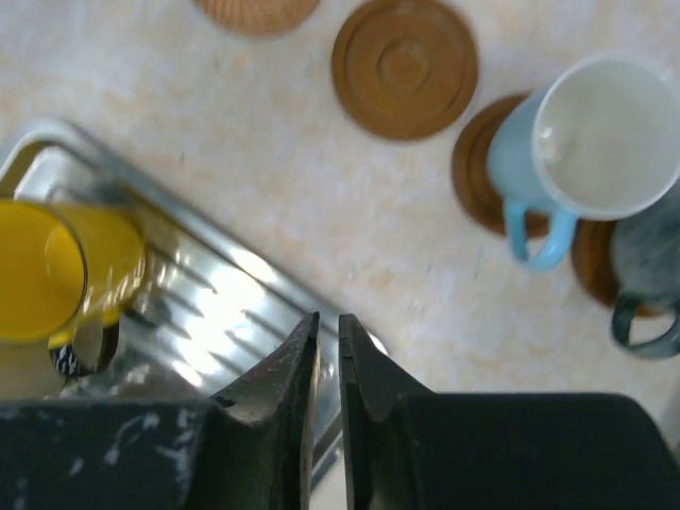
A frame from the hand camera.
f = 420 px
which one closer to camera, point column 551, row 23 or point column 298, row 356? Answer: Point column 298, row 356
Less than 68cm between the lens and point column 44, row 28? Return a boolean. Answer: True
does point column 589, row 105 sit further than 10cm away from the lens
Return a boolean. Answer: True
